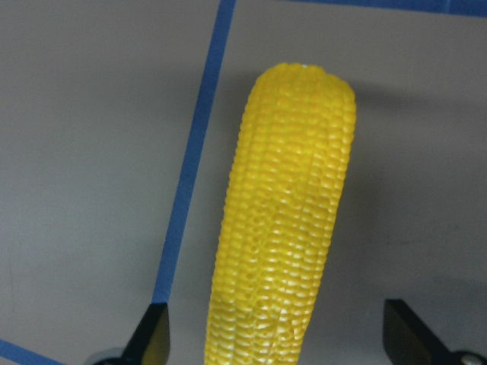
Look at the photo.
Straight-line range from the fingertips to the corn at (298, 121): 8.5 centimetres.
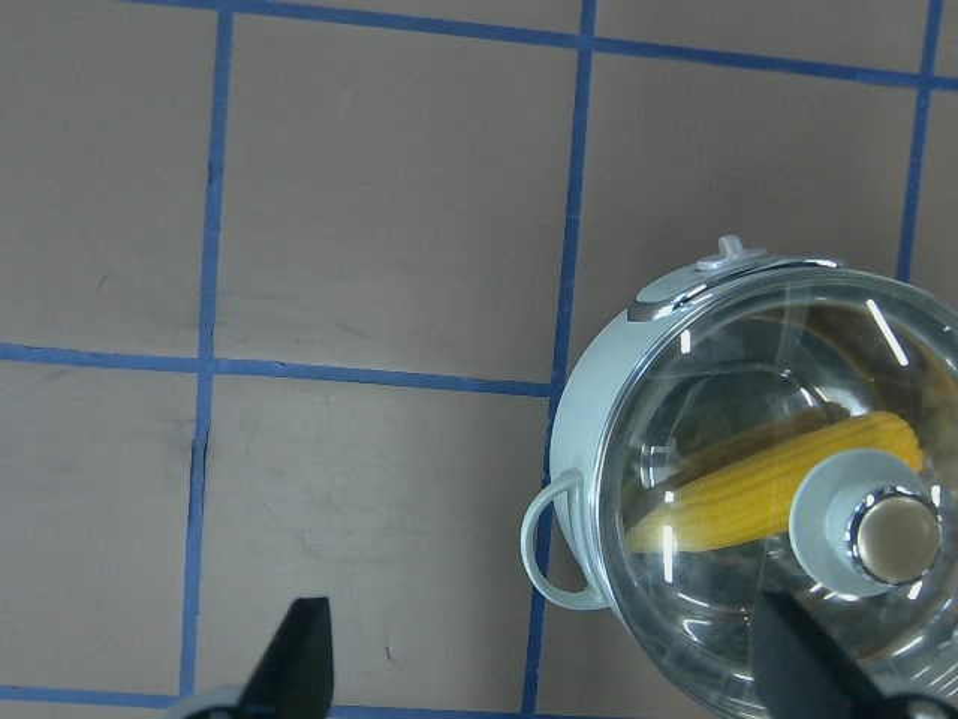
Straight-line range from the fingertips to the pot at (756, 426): 32.9 centimetres.
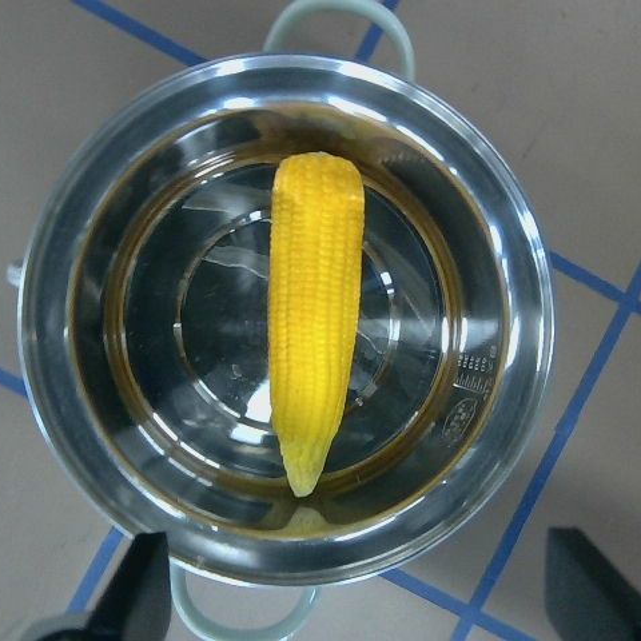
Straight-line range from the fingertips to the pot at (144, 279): 21.6 centimetres.
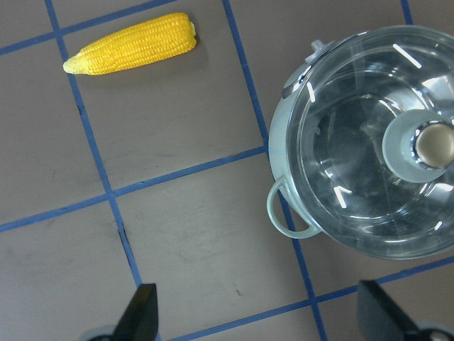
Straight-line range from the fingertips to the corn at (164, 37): 35.8 centimetres.
